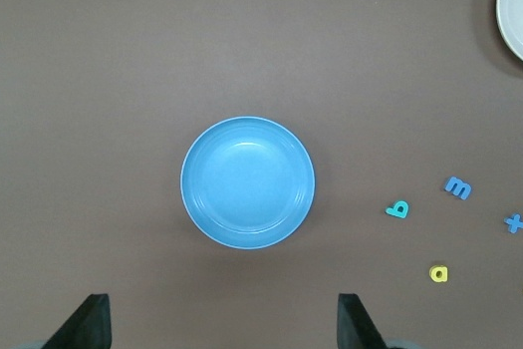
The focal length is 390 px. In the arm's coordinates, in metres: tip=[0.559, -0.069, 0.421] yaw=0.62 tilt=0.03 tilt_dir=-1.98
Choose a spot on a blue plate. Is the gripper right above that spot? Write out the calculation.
Blue plate: pixel (247, 181)
Going straight down, the gripper lands at: (250, 168)
Gap right in the picture ≈ -0.005 m
Gap up in the picture ≈ -0.020 m
Picture right, in the arm's axes = (cos(yaw), sin(yaw)) = (cos(0.62), sin(0.62)) = (0.814, 0.581)
Picture up, in the arm's axes = (-sin(yaw), cos(yaw)) = (-0.581, 0.814)
Move = gap right × picture right + gap up × picture up = -0.005 × (0.814, 0.581) + (-0.020) × (-0.581, 0.814) = (0.008, -0.019) m
New position = tip + move = (0.559, -0.069) + (0.008, -0.019) = (0.567, -0.088) m
Length of the move = √(0.008² + (-0.019)²) = 0.021 m
Lined up (within 0.02 m)? 0.021 ≥ 0.02, so no
